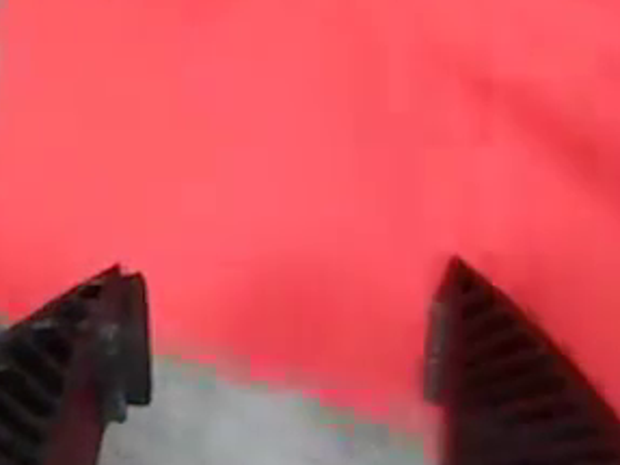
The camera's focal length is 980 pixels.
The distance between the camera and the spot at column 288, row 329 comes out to 20 cm.
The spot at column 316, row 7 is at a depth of 17 cm.
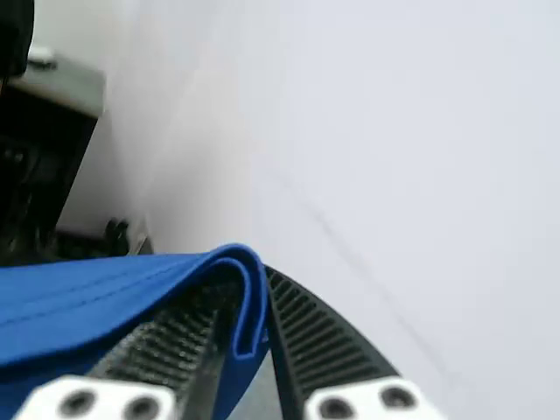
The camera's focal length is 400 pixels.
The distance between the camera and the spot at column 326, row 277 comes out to 58 cm.
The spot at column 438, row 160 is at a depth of 46 cm.
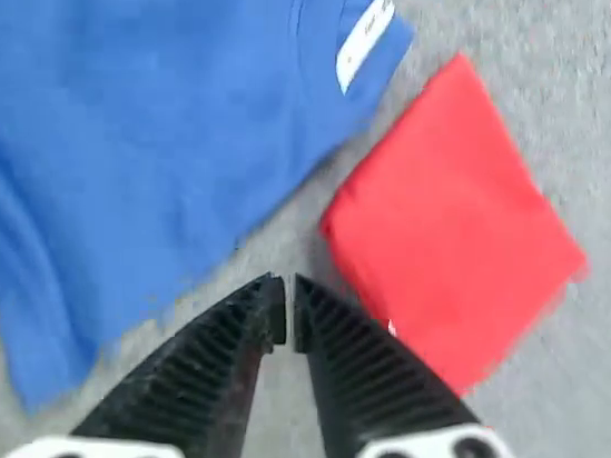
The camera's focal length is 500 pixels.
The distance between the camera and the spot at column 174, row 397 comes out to 9 cm.
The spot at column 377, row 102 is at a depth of 27 cm.
